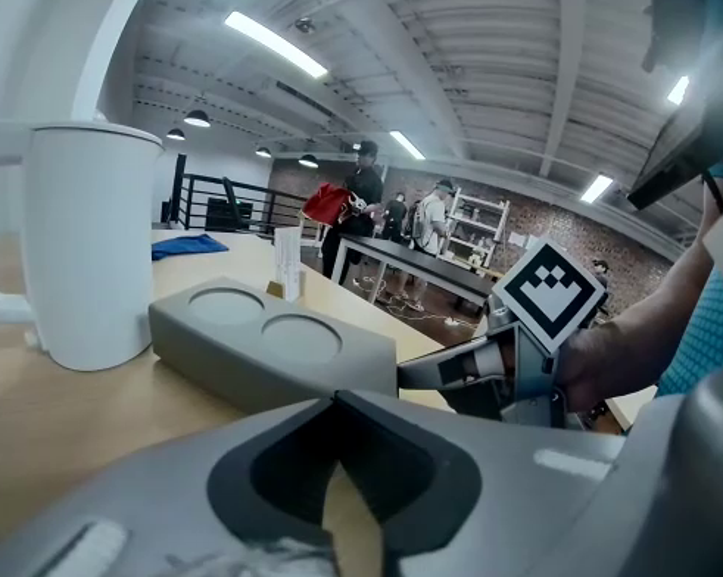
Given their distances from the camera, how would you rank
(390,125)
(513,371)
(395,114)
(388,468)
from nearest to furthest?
(388,468) < (513,371) < (395,114) < (390,125)

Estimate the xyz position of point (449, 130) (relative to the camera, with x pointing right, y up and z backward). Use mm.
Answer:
(1458, 2484, -2992)

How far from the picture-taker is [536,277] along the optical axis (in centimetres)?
14.0

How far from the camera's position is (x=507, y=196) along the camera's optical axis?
383.4 cm

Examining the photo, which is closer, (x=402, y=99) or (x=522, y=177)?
(x=402, y=99)

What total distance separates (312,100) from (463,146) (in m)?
2.895

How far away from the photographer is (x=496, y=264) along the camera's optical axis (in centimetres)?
405.4

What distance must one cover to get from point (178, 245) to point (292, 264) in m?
0.348

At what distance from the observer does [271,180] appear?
5611mm

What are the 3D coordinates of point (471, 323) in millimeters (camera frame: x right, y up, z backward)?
(1548, -485, -2981)

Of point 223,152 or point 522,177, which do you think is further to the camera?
point 223,152

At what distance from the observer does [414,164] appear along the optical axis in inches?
184.43

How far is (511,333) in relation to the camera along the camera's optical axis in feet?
0.498

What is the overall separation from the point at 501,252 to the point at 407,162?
287.3 cm

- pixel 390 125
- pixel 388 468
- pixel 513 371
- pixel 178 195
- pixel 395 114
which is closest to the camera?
pixel 388 468

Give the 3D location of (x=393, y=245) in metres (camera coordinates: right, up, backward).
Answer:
(0.295, 0.391, -1.985)

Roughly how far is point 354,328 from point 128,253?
24.1 cm

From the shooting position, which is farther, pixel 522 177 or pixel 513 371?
pixel 522 177

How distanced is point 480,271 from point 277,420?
3.851 meters

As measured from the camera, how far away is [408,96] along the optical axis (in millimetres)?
2716

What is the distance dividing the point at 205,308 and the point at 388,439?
0.668 feet

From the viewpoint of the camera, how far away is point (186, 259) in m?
0.415

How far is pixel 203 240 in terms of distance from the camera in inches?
20.80
